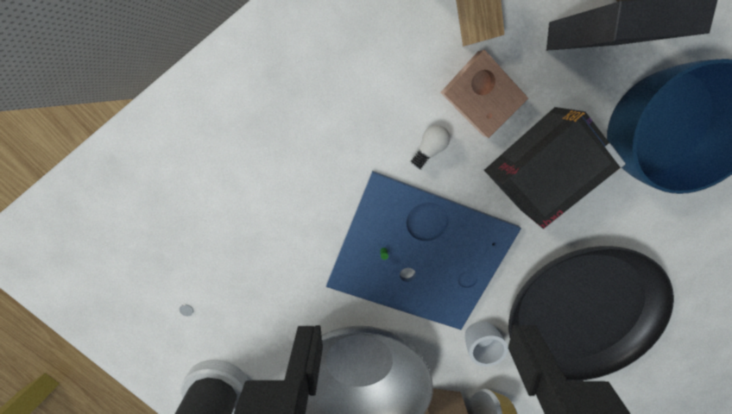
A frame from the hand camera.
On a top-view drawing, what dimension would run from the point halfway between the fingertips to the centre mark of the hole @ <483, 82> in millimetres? 130
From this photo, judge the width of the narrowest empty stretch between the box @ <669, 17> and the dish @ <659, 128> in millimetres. 40
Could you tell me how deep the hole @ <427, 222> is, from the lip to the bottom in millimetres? 7
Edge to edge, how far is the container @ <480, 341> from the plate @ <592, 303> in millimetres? 7
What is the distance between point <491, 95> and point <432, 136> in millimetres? 70
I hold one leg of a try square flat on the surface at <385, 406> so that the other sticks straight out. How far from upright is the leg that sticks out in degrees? 41
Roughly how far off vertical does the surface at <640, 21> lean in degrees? 90
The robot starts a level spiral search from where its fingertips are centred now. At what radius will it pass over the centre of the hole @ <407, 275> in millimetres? 147
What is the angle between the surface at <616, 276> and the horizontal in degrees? 0
